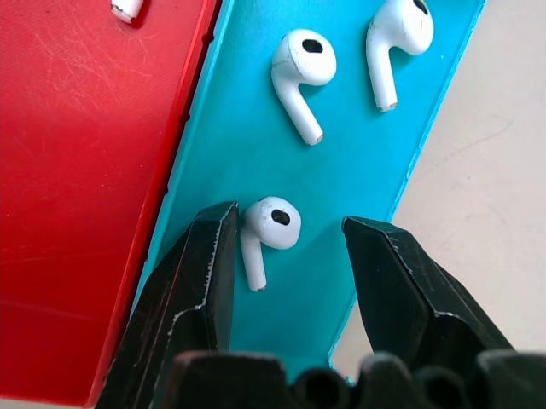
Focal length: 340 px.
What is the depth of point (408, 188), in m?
0.116
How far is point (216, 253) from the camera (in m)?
0.069
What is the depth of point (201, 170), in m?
0.094
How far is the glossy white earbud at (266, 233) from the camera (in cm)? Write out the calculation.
Actual size ≈ 2.3 cm
Edges: (244, 265), (288, 202)
Size in the image = √((288 - 244)² + (265 - 202)²) = 77 px
Depth = focal length × actual size / size in the image = 340 × 2.3 / 77 = 10.2 cm
